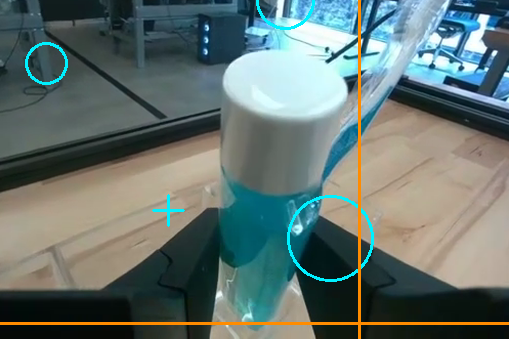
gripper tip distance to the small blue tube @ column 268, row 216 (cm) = 3.4
